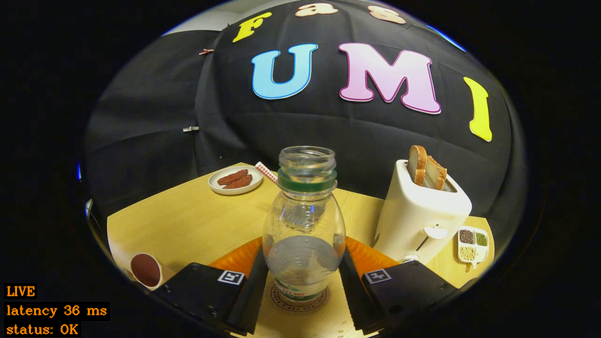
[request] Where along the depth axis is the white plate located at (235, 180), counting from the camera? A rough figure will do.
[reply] Depth: 0.50 m.
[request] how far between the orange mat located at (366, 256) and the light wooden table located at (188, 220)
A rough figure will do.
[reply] 0.40 m
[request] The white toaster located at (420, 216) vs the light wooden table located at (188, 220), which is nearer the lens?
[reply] It looks like the white toaster is nearer.
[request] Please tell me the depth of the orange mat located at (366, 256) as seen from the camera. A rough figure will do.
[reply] About 0.10 m from the camera.
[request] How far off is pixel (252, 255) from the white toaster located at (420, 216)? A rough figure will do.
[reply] Roughly 0.18 m.
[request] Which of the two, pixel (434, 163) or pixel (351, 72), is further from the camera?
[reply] Pixel (351, 72), it's more distant.
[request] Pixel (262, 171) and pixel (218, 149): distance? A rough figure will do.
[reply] The distance is about 0.78 m.
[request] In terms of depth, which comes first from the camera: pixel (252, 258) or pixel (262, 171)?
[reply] Closer: pixel (252, 258)
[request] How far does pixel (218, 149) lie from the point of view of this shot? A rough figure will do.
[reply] Its depth is about 0.86 m.
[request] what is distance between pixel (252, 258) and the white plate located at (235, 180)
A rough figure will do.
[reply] That's roughly 0.46 m.
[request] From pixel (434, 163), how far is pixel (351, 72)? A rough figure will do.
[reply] Around 0.41 m.
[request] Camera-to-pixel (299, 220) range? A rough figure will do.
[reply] It's roughly 0.09 m from the lens.
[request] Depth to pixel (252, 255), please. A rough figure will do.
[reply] The depth is 0.10 m.
